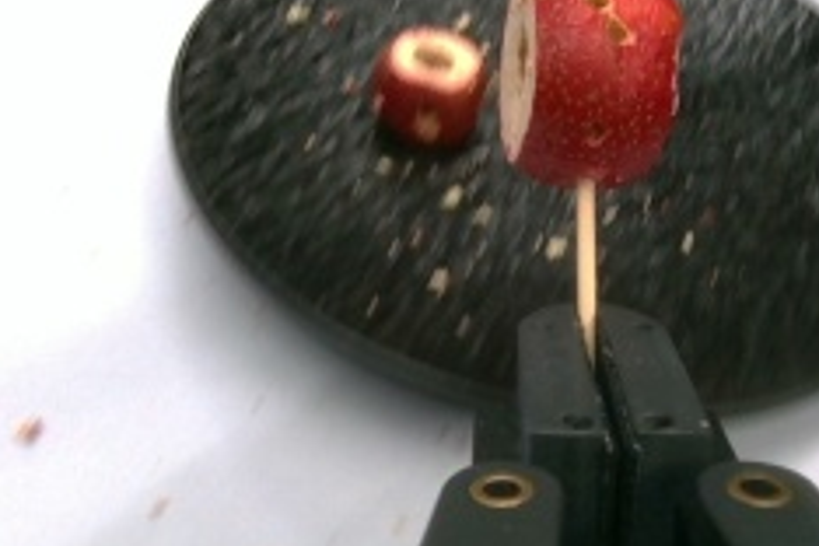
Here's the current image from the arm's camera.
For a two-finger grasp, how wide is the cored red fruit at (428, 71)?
1.1 inches
